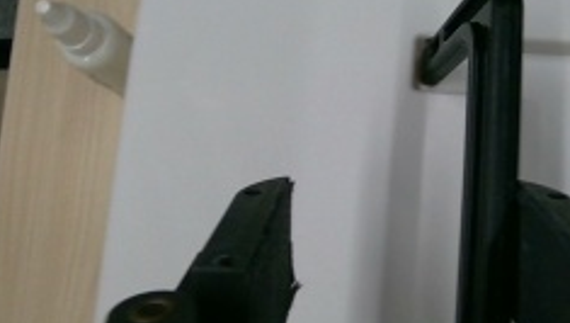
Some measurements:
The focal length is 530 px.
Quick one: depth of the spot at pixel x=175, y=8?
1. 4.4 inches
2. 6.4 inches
2. 6.4 inches
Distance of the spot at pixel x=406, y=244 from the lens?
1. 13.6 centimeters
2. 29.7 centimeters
1. 13.6 centimeters
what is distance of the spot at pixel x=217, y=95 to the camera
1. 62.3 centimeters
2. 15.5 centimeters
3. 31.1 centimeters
2. 15.5 centimeters
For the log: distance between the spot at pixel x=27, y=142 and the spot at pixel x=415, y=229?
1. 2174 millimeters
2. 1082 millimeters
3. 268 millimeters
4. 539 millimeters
3. 268 millimeters
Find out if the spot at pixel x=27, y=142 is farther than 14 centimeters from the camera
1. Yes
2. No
1. Yes
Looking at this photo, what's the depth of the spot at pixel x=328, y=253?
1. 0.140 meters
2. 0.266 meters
1. 0.140 meters
